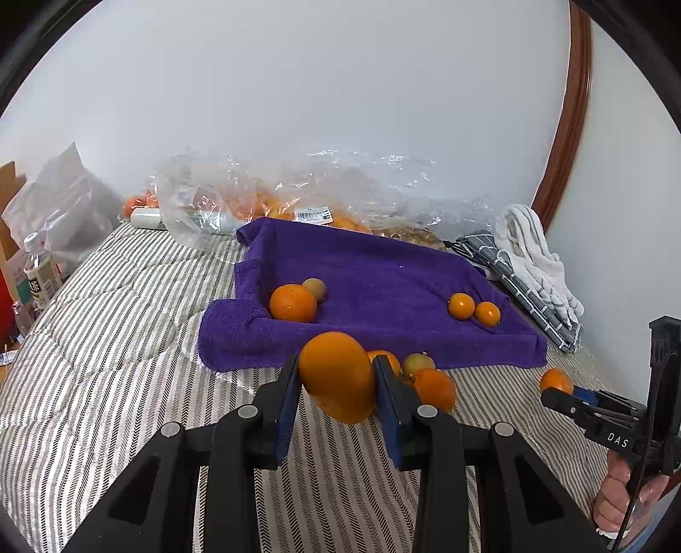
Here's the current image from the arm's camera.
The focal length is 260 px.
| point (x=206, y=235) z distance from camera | 12.5 inches |
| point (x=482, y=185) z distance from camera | 20.6 inches |
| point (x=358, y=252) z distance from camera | 14.3 inches |
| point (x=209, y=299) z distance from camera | 9.0 inches |
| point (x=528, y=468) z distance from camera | 1.8 inches |
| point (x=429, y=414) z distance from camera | 2.9 inches |
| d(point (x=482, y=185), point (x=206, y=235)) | 23.4 inches |
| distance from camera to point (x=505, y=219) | 19.1 inches |
